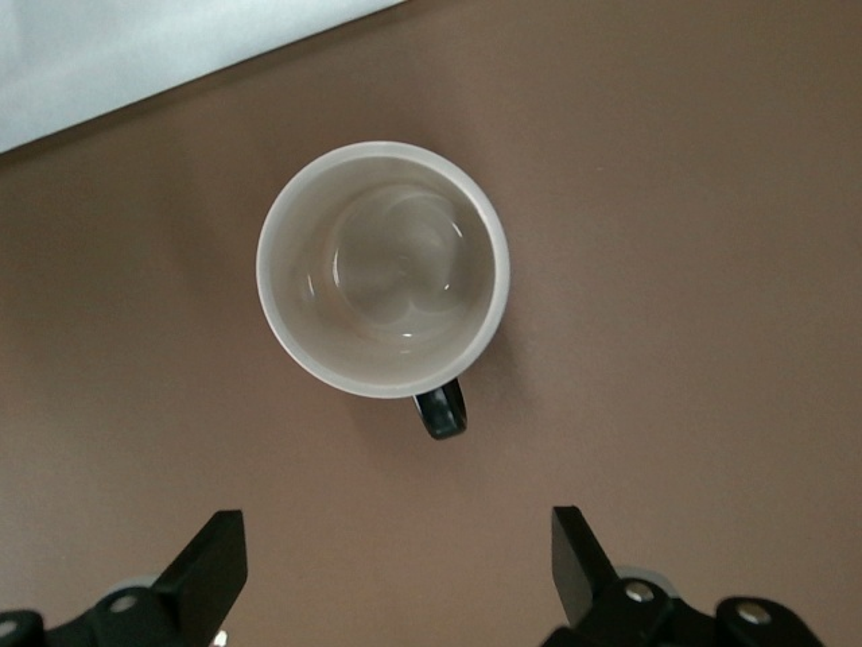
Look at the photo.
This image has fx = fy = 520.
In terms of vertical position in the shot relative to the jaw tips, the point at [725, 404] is further up.
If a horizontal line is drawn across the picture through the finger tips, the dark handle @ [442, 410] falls above it.
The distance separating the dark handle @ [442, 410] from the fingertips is 7 cm.
